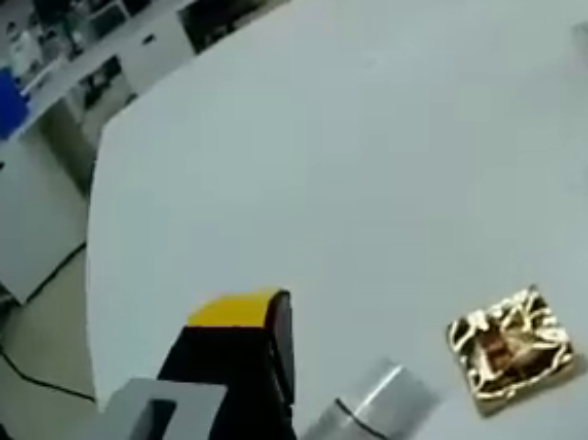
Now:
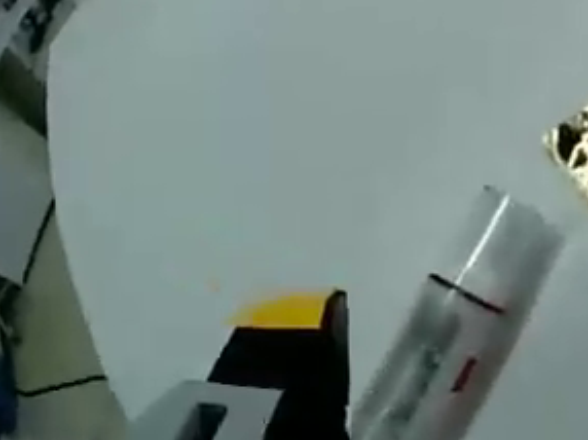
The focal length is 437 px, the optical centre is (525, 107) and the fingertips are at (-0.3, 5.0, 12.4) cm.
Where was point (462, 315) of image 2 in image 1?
[354, 433]
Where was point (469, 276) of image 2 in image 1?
[364, 410]
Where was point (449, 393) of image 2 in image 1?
out of view
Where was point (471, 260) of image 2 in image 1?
[367, 400]
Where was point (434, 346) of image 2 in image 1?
out of view
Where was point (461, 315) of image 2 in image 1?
[353, 433]
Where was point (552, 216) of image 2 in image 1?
[432, 384]
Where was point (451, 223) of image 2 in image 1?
[359, 370]
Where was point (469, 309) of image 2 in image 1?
[359, 431]
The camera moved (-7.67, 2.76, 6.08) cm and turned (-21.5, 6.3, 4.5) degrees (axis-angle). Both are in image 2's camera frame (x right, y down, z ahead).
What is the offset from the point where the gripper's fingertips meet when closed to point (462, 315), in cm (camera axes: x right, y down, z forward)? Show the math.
Match in image 1: (354, 433)
Lens distortion: too large to triangulate
Estimated depth ≈ 14.1 cm
Right of the camera ≈ -2.2 cm
Down from the camera ≈ 7.3 cm
From the fingertips = (right, down, depth) - fingertips = (-2.2, 7.3, 14.1) - (-0.3, 5.0, 12.4) = (-1.9, 2.3, 1.7) cm
Between the fingers? no
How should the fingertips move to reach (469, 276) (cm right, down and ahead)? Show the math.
Match in image 1: (364, 410)
Lens distortion: too large to triangulate
Estimated depth ≈ 14.9 cm
Right of the camera ≈ -2.0 cm
Down from the camera ≈ 6.1 cm
From the fingertips = (right, down, depth) - fingertips = (-2.0, 6.1, 14.9) - (-0.3, 5.0, 12.4) = (-1.7, 1.1, 2.5) cm
Between the fingers? no
